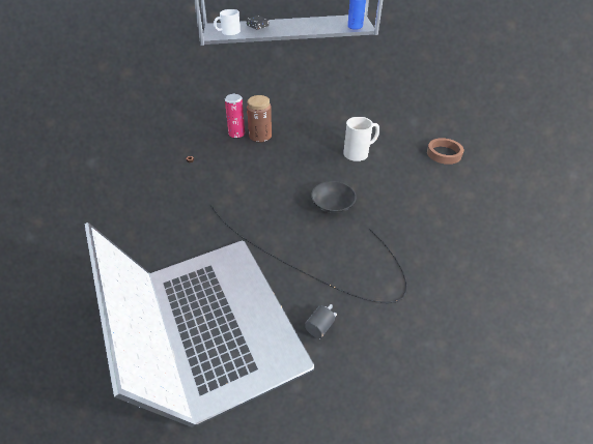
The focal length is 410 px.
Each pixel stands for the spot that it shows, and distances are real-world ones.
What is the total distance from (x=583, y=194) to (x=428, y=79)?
68.7 cm

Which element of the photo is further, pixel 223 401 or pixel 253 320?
pixel 253 320

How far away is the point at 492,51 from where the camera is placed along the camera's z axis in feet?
5.747

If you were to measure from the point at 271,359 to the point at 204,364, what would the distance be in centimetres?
12.2

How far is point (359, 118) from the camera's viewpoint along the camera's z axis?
1196mm

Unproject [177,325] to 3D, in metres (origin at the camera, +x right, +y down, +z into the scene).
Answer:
(-0.237, 0.206, 0.821)

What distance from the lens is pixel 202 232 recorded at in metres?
1.014

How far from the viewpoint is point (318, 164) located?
3.971 ft

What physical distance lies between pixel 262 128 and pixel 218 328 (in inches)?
25.76

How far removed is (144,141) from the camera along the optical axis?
128.6cm

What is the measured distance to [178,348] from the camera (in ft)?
2.590

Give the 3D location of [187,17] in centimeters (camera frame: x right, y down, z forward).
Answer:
(-58.2, -109.4, 209.1)

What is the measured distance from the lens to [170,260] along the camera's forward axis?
0.951 m

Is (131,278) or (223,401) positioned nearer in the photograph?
(223,401)

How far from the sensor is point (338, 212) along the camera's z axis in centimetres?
104.0

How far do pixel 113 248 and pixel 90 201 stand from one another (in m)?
0.378
